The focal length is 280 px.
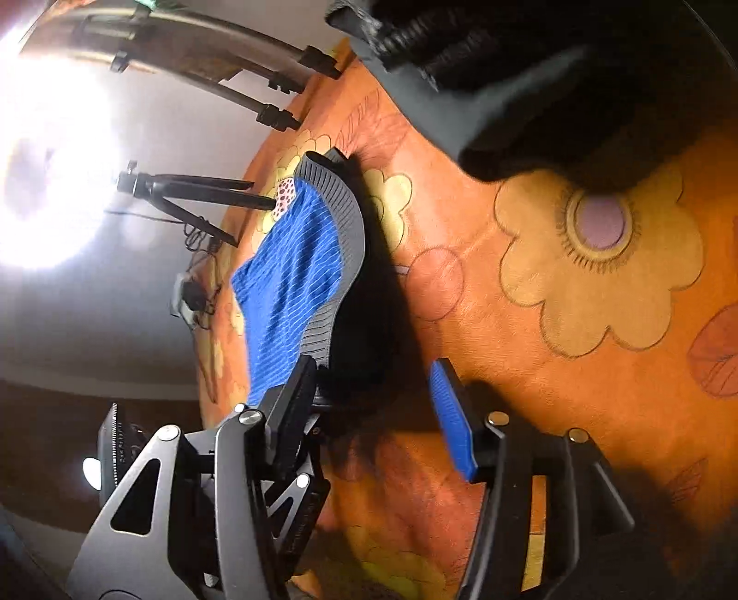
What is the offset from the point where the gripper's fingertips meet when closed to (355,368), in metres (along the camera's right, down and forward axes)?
(-0.009, 0.002, 0.009)

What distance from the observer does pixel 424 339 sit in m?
0.144

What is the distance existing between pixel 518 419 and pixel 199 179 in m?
0.406

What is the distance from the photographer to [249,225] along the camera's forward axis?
0.366 metres

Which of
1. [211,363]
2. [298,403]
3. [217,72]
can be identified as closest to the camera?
[298,403]

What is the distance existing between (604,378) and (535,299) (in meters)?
0.046

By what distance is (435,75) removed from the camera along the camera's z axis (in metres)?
0.074

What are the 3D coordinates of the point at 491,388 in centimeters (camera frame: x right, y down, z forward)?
(5.4, 4.3, 11.5)

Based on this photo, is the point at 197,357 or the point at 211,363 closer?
the point at 211,363

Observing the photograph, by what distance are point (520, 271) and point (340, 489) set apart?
0.192 m

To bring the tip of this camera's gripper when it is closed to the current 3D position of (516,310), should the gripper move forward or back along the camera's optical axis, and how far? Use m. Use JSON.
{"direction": "back", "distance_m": 0.018}

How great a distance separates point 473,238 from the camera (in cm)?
13.0

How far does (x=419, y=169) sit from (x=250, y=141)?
1.169ft

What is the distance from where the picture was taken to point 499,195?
121 mm

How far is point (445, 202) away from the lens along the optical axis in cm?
14.3

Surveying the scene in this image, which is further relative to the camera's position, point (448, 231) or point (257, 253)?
point (257, 253)

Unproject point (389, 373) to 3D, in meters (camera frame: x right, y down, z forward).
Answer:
(0.011, 0.046, 0.158)

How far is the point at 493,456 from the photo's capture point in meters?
0.066

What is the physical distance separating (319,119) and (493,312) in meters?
0.265

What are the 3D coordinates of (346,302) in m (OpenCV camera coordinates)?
(-0.012, 0.005, 0.141)

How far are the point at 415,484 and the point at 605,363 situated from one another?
11.7 centimetres

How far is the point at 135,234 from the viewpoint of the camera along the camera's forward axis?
1.439 ft

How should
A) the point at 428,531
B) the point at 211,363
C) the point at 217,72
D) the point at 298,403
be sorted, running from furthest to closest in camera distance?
the point at 211,363
the point at 217,72
the point at 428,531
the point at 298,403

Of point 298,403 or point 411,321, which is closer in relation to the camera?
point 298,403

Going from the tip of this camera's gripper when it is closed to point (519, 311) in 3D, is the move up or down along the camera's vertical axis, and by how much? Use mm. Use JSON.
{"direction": "up", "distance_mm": 28}

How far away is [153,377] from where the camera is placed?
125.6 centimetres

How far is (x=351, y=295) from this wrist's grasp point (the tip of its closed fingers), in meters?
0.040
